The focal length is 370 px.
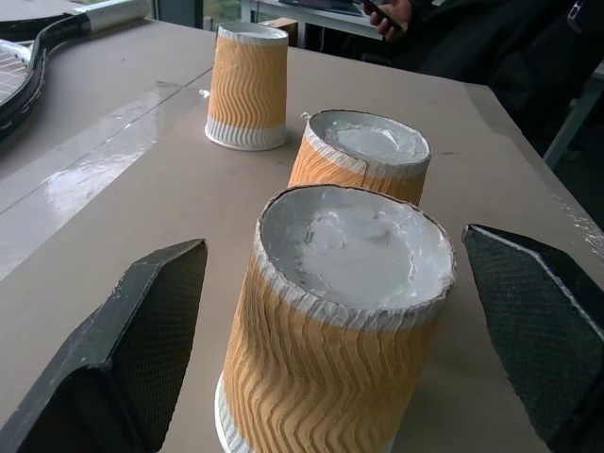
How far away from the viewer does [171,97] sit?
1.211 feet

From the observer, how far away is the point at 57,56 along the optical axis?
0.41m

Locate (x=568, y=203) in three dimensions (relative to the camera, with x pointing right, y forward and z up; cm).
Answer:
(23.4, 32.2, 2.0)

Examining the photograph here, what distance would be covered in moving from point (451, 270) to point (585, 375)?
3.7 centimetres

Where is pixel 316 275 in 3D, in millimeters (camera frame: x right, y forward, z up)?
(4, 91, -12)

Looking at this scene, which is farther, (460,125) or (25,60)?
(460,125)

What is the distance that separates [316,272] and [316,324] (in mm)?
14

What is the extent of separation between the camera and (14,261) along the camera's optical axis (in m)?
0.18

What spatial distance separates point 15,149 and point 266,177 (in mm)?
175

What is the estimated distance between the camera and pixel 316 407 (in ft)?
0.31

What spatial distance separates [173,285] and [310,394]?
0.04 metres

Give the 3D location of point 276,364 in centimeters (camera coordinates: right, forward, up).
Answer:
(-0.6, 9.4, -3.5)

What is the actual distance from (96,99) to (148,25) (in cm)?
31.2

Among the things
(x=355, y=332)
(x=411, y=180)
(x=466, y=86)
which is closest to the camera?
(x=355, y=332)

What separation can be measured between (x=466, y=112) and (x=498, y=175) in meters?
0.16

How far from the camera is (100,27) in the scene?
1.642 feet

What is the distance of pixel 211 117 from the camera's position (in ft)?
0.99

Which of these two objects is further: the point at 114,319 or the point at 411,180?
the point at 411,180

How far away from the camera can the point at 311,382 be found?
0.299ft

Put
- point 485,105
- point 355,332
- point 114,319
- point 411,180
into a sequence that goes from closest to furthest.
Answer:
point 114,319 < point 355,332 < point 411,180 < point 485,105

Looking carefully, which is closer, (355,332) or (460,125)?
(355,332)

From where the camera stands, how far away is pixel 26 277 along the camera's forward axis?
0.573ft

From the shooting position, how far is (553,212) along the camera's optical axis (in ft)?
1.00
